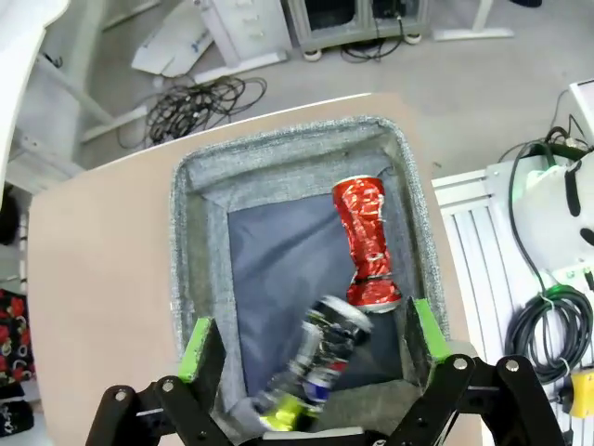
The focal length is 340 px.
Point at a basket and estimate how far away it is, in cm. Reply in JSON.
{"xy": [279, 153], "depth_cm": 32.3}
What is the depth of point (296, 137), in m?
0.310
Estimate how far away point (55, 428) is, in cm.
34.0
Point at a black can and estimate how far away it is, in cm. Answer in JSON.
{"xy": [320, 357], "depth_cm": 27.0}
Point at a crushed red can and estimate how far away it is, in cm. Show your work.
Pixel: (364, 242)
Edges: (355, 176), (376, 311)
Span in pixels = √((376 − 355)² + (311 − 176)²) = 137 px
Real span ≈ 12.4 cm
Distance = focal length × real span / span in pixels = 340 × 12.4 / 137 = 30.8 cm
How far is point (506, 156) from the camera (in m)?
1.169
